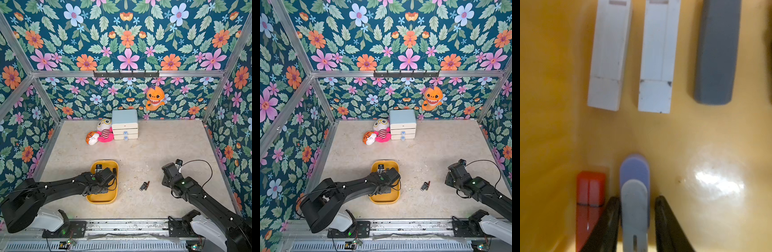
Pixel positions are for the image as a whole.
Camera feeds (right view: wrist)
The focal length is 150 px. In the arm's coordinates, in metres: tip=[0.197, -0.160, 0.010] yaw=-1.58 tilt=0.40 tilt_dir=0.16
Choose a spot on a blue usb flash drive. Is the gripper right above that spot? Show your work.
Blue usb flash drive: at (634, 169)
Spot straight below the gripper: (640, 203)
Offset right in the picture ≈ -0.002 m
Offset up in the picture ≈ 0.025 m
Picture right, in the arm's axes = (cos(yaw), sin(yaw)) = (cos(-1.58), sin(-1.58)) = (-0.009, -1.000)
Picture up, in the arm's axes = (-sin(yaw), cos(yaw)) = (1.000, -0.009)
Move = offset right × picture right + offset up × picture up = -0.002 × (-0.009, -1.000) + 0.025 × (1.000, -0.009) = (0.025, 0.002) m
Goal = tip + move = (0.197, -0.160) + (0.025, 0.002) = (0.222, -0.158) m
Length of the move = √(0.025² + 0.002²) = 0.025 m
Lined up (within 0.02 m)? 0.025 ≥ 0.02, so no
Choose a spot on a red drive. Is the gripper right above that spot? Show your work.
Red drive: at (591, 188)
Spot straight below the gripper: (640, 203)
Offset right in the picture ≈ -0.029 m
Offset up in the picture ≈ 0.012 m
Picture right, in the arm's axes = (cos(yaw), sin(yaw)) = (cos(-1.58), sin(-1.58)) = (-0.009, -1.000)
Picture up, in the arm's axes = (-sin(yaw), cos(yaw)) = (1.000, -0.009)
Move = offset right × picture right + offset up × picture up = -0.029 × (-0.009, -1.000) + 0.012 × (1.000, -0.009) = (0.012, 0.029) m
Goal = tip + move = (0.197, -0.160) + (0.012, 0.029) = (0.209, -0.131) m
Length of the move = √(0.012² + 0.029²) = 0.031 m
Lined up (within 0.02 m)? 0.031 ≥ 0.02, so no
